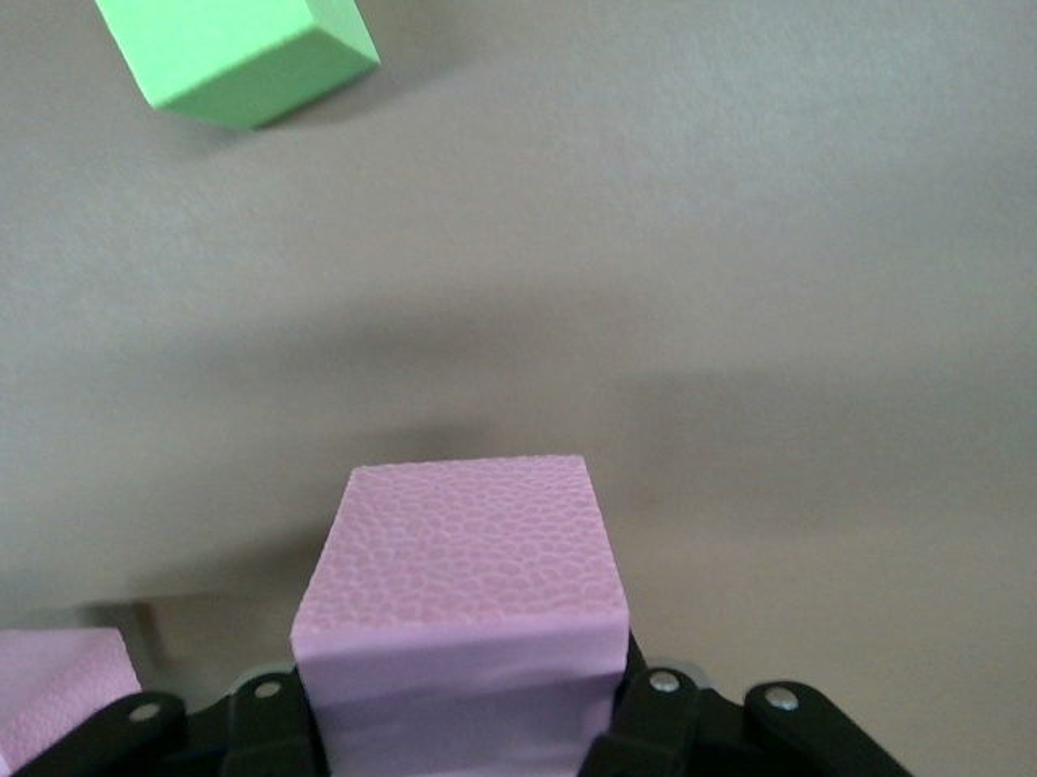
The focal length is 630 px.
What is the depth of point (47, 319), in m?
0.28
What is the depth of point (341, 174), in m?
0.25
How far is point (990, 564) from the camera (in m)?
0.27
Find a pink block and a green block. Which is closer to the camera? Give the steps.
Pink block: pixel (459, 632), depth ≈ 10.3 cm
Green block: pixel (235, 63), depth ≈ 18.9 cm
Compare the depths: 10.3 < 18.9
Closer: pink block
